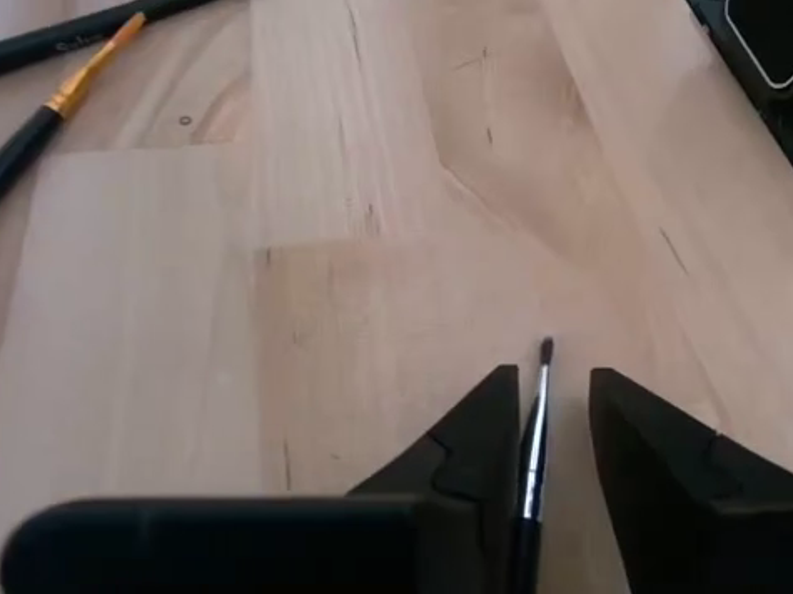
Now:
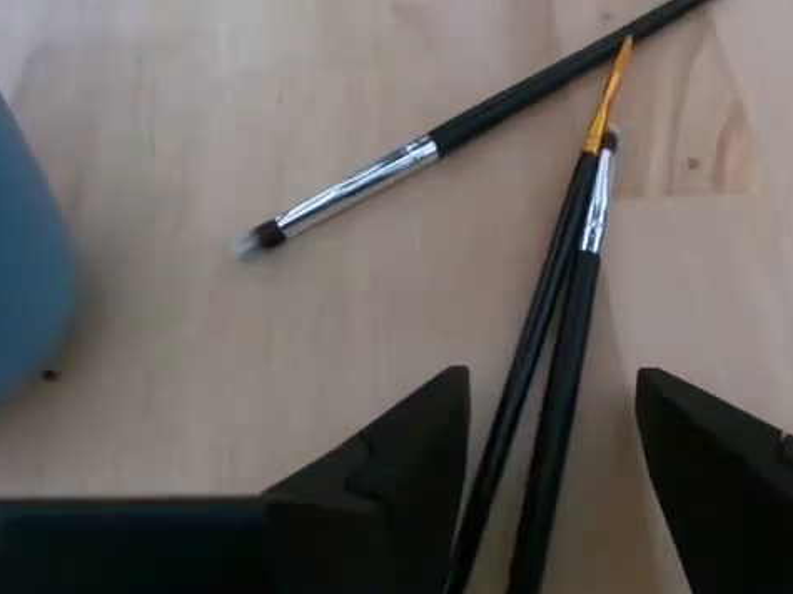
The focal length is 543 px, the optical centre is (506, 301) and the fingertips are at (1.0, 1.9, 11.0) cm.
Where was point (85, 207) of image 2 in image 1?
out of view
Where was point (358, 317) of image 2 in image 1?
out of view
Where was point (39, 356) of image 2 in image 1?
out of view
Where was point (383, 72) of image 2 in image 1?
out of view
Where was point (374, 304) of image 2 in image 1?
out of view
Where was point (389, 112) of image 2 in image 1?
out of view
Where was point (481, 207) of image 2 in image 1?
out of view
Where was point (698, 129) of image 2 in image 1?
[199, 90]
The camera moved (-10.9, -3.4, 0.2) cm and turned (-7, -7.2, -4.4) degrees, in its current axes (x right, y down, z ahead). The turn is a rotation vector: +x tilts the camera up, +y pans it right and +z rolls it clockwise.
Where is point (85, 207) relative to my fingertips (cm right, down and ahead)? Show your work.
Same point in image 1: out of view, so can't triangulate
Depth ≈ 12.3 cm
Right of the camera ≈ -9.7 cm
Down from the camera ≈ -2.2 cm
From the fingertips = (right, down, depth) - fingertips = (-9.7, -2.2, 12.3) - (1.0, 1.9, 11.0) = (-10.7, -4.1, 1.3) cm
Would the fingertips close on that exact spot? no
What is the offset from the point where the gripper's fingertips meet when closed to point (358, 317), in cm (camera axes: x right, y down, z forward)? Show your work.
Same point in image 1: out of view, so can't triangulate
Depth ≈ 11.7 cm
Right of the camera = (x - centre x) · depth / focal length = (358 - 506) · 11.7 / 543 = -3.2 cm
Down from the camera = (y - centre y) · depth / focal length = (317 - 301) · 11.7 / 543 = 0.3 cm
From the fingertips = (right, down, depth) - fingertips = (-3.2, 0.3, 11.7) - (1.0, 1.9, 11.0) = (-4.2, -1.6, 0.7) cm
Would the fingertips close on that exact spot? maybe
